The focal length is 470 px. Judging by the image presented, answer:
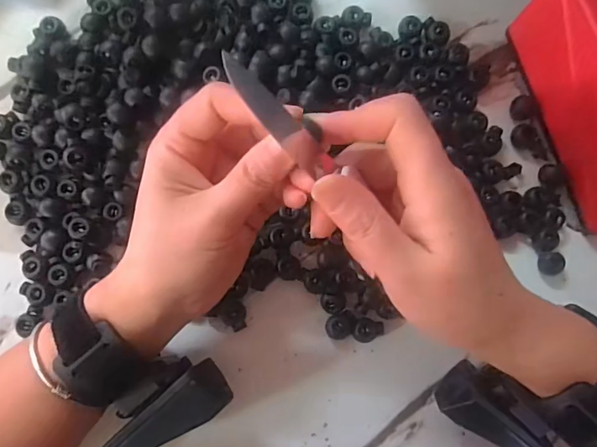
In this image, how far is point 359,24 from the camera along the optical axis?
32.9cm

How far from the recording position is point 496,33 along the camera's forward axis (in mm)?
342

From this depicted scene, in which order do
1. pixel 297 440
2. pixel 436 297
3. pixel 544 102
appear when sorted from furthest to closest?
1. pixel 544 102
2. pixel 297 440
3. pixel 436 297

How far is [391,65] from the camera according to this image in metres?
0.322

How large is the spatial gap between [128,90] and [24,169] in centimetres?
8.2

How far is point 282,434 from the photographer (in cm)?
28.7

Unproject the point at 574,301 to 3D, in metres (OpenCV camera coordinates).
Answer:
(0.181, 0.052, 0.312)

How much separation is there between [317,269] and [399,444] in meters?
0.122

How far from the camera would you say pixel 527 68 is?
323 millimetres

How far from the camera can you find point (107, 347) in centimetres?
22.0

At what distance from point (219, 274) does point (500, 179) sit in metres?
0.197

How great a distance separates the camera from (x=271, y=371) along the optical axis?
293mm

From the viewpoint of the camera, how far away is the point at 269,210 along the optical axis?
257 millimetres

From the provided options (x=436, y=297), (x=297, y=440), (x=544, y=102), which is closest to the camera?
(x=436, y=297)

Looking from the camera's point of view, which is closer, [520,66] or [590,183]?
[590,183]

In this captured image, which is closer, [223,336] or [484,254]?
[484,254]

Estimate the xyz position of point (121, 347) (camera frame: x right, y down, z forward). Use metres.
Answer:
(-0.086, 0.061, 0.222)

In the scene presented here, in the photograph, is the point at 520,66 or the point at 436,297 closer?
the point at 436,297

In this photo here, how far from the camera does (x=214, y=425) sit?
285mm

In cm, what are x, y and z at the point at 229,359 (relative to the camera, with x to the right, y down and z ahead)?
(-4.4, 8.7, 29.2)

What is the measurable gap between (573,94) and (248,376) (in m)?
0.261

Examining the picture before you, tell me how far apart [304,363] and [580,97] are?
0.229 meters

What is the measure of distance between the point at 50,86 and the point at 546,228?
32.7cm
